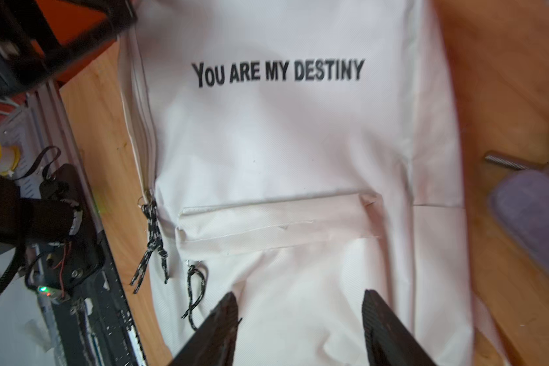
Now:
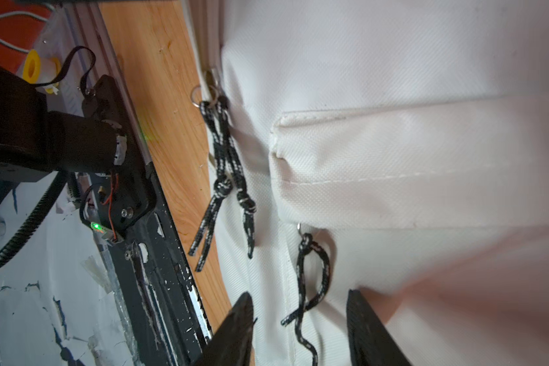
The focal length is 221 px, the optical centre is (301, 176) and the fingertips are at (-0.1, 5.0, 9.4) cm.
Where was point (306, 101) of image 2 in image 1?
[193, 202]
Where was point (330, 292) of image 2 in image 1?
[205, 293]
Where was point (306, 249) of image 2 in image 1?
[191, 273]
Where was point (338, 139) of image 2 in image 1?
[205, 220]
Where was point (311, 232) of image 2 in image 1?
[194, 264]
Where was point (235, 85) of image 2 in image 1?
[160, 196]
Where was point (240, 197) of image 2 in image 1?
[159, 250]
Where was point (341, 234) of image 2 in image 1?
[208, 262]
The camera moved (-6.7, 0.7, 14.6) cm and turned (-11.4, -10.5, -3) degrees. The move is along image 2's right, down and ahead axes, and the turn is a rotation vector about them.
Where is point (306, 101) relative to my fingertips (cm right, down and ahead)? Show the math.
Same point in image 1: (193, 202)
Lens distortion: small
Without the rotation = (193, 202) rotated by (11.4, 10.5, 3) degrees = (240, 153)
Parallax in x = 240 - 306 = -66 px
Pixels from centre = 240 - 301 = -61 px
Depth = (focal length * move right - pixels from centre * move ahead) / parallax = (221 * (-6.7) - (-61) * 14.6) / (-66) = (-1480.7 - (-890.6)) / (-66) = -590.1 / (-66) = 8.9 cm
Right of the camera: about 0.2 cm
Down from the camera: about -2.8 cm
From the fingertips = (right, down, depth) - fingertips = (0.2, -2.8, 8.9) - (-0.1, 5.0, 9.4) = (0.3, -7.8, -0.5) cm
Between the fingers? no
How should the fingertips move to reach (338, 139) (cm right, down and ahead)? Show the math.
Same point in image 1: (205, 220)
Lens distortion: small
Without the rotation = (205, 220) rotated by (11.4, 10.5, 3) degrees = (250, 170)
Parallax in x = 250 - 338 = -88 px
Pixels from centre = 250 - 301 = -51 px
Depth = (focal length * move right - pixels from centre * move ahead) / parallax = (221 * (-6.7) - (-51) * 14.6) / (-88) = (-1480.7 - (-744.6)) / (-88) = -736.1 / (-88) = 8.4 cm
Right of the camera = (x - centre x) * depth / focal length = (338 - 301) * 8.4 / 221 = 1.4 cm
Down from the camera = (y - centre y) * depth / focal length = (139 - 176) * 8.4 / 221 = -1.4 cm
From the fingertips = (right, down, depth) - fingertips = (1.4, -1.4, 8.4) - (-0.1, 5.0, 9.4) = (1.5, -6.4, -1.0) cm
Between the fingers? no
